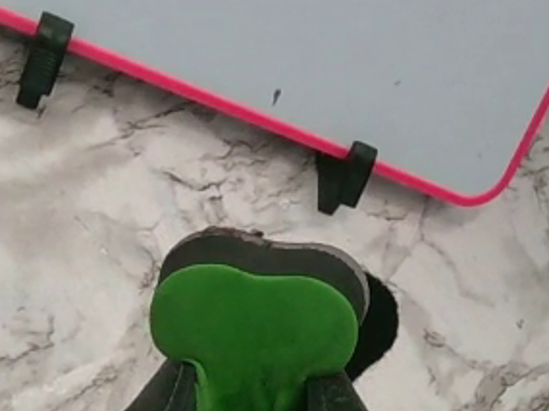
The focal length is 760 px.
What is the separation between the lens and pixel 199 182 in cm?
35.3

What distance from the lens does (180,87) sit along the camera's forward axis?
0.338m

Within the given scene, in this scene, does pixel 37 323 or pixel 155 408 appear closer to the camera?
pixel 155 408

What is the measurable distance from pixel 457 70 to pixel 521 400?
0.577 feet

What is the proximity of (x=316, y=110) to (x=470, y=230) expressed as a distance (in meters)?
0.131

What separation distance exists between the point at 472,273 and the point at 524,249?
0.053 meters

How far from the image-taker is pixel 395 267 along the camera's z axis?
0.391 meters

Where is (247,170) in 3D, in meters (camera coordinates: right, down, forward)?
(-0.013, -0.016, 0.371)

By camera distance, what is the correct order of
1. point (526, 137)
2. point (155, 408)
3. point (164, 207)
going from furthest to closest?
point (526, 137), point (164, 207), point (155, 408)

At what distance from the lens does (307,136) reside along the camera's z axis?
366 millimetres

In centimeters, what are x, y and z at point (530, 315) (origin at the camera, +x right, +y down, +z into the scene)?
(14.8, 6.3, 42.8)

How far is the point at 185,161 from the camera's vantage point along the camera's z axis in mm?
355

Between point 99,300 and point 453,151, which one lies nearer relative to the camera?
point 99,300

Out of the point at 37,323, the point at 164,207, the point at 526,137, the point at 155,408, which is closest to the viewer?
the point at 155,408

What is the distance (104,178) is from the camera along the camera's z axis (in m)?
0.329

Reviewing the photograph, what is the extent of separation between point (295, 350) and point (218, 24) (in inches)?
9.35

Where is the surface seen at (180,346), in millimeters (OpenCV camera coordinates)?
(-16, 24, 128)

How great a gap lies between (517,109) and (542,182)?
0.113 meters

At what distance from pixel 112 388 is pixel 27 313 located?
4.3 centimetres

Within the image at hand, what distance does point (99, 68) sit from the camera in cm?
35.4

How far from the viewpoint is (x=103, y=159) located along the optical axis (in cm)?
33.3

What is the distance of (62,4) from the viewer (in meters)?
0.316

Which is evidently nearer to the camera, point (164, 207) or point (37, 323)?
point (37, 323)
